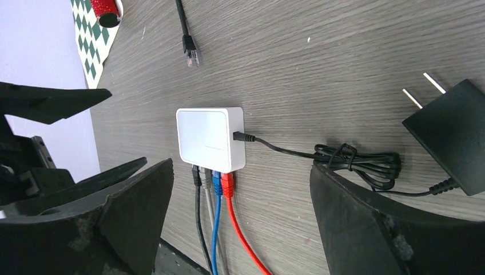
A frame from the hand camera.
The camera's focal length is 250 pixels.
Camera distance of the black power adapter located at (446, 125)? Use cm.
12.5
How much lateral travel brings the tool tip in line with the black power adapter located at (446, 125)? Use cm. Use signs: + is right.
10.7
